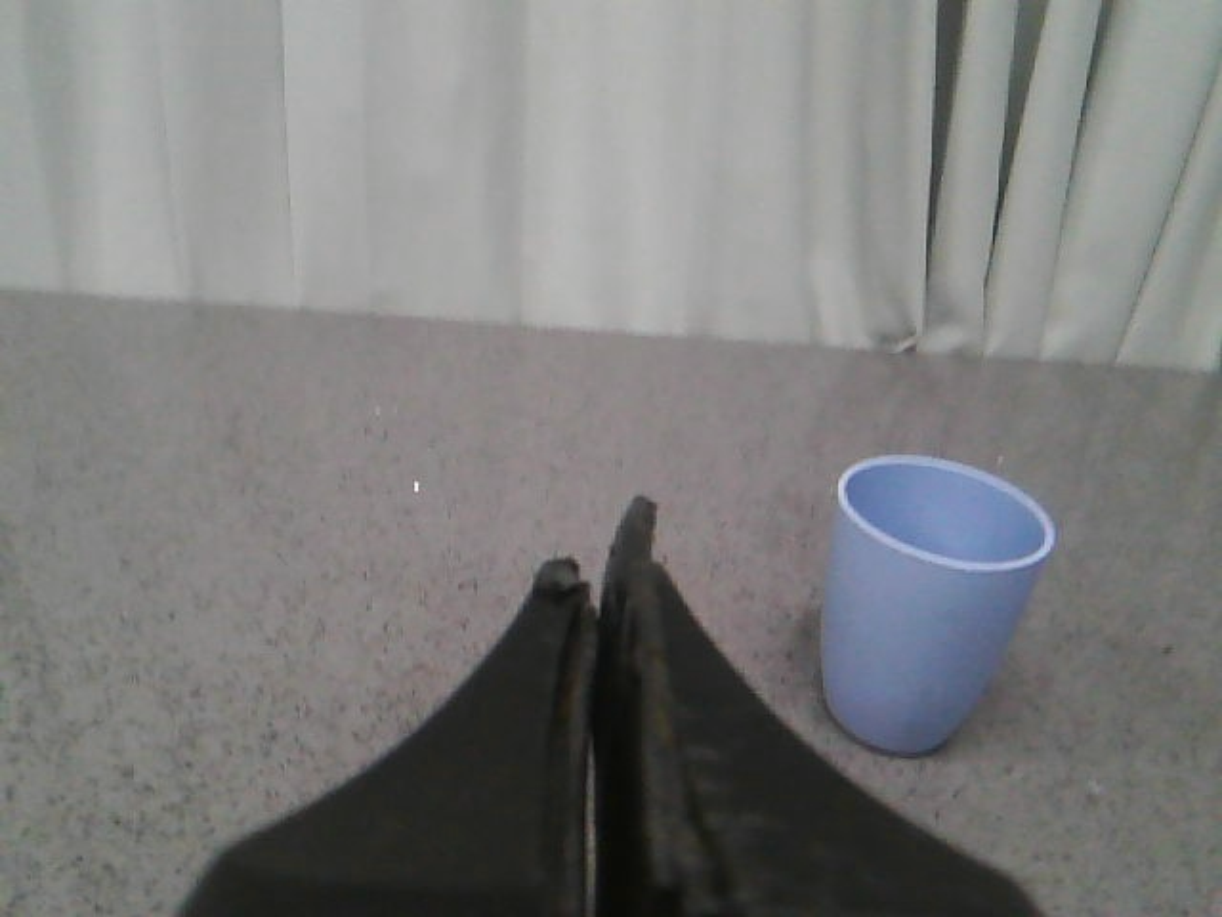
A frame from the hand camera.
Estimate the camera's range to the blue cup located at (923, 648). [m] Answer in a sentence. From the lens, the blue cup located at (923, 648) is about 0.348 m away.
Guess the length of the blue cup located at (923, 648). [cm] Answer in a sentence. The true length of the blue cup located at (923, 648), not its pixel size, is 12.0 cm.
